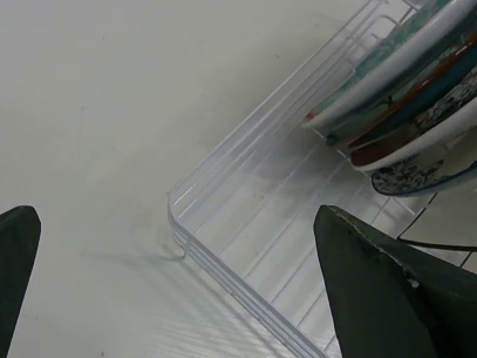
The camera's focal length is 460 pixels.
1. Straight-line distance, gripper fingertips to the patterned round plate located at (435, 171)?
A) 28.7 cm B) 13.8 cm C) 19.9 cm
A)
